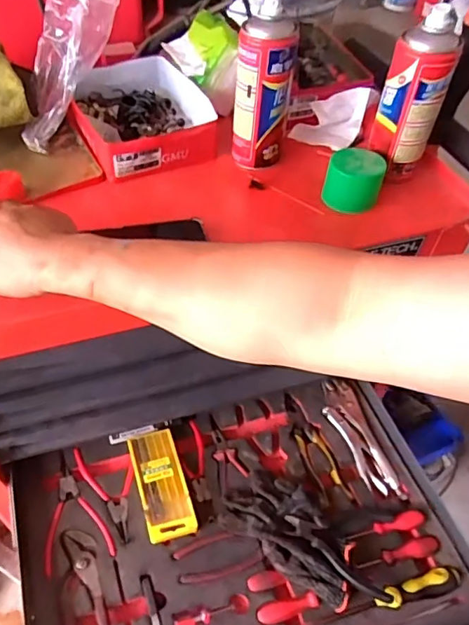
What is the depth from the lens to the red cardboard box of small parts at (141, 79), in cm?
69.0
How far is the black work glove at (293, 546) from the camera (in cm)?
69.3
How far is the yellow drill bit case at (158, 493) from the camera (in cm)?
73.9
